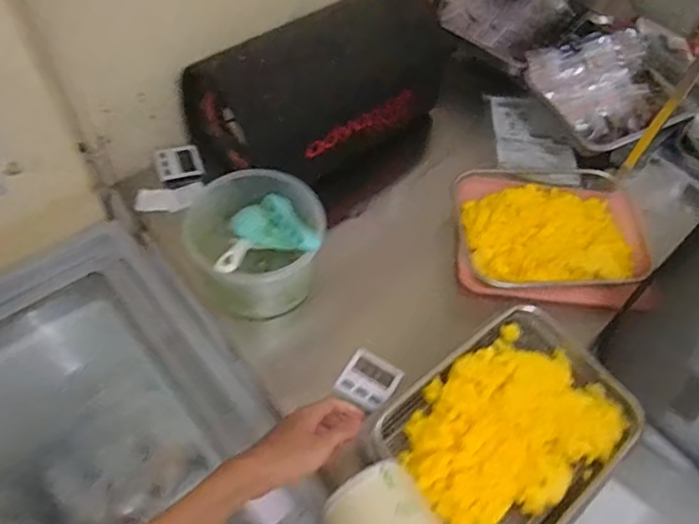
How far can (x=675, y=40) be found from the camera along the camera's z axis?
3.568 ft

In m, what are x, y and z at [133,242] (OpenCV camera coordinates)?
(-0.307, -0.028, 0.839)

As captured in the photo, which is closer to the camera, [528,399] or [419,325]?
[528,399]

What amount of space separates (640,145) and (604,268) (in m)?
0.202

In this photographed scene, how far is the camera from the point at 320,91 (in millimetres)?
887

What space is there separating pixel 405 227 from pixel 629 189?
0.834 metres

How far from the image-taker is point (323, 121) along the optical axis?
35.97 inches

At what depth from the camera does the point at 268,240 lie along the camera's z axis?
783mm

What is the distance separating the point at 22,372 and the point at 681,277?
124.2cm

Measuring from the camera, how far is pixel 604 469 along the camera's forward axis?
0.691 meters

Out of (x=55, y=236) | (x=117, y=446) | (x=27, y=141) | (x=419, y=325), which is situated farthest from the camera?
(x=419, y=325)

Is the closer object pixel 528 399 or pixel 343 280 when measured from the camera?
pixel 528 399

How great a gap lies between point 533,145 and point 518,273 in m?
0.305

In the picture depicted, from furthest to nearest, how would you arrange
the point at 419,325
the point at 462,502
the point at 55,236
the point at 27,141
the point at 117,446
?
the point at 419,325 > the point at 117,446 > the point at 55,236 > the point at 27,141 > the point at 462,502

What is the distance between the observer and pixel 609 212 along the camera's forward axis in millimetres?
907

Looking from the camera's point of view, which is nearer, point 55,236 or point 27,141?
point 27,141

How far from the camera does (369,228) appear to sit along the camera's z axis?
5.538ft

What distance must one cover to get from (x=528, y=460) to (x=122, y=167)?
28.62 inches

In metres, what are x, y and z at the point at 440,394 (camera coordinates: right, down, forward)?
(0.114, 0.165, 0.726)

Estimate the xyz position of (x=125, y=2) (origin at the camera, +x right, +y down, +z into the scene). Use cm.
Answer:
(-29.5, -34.4, 76.6)

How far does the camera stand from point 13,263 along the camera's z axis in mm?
811

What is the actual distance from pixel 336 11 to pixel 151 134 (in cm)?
35.2

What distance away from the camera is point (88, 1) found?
730 millimetres
